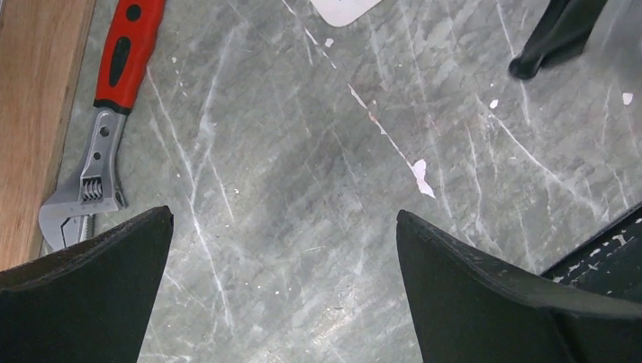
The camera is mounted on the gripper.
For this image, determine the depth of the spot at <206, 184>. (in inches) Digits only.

12.5

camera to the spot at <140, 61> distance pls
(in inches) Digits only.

11.8

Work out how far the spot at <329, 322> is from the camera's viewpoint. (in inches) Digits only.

12.7

